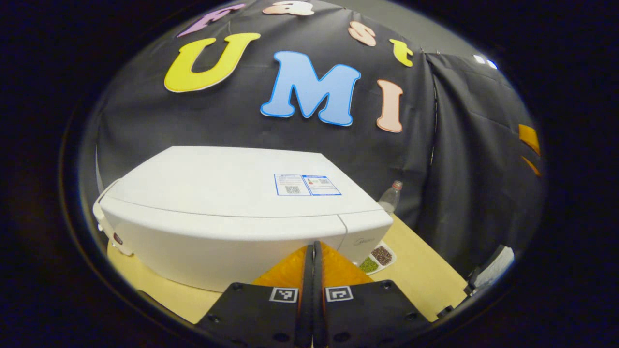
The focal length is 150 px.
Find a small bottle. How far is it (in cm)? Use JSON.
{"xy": [390, 198], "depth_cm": 44.7}
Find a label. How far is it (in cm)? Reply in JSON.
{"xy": [293, 184], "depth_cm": 22.4}
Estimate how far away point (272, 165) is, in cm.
27.6
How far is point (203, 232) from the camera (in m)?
0.110
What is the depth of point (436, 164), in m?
0.680
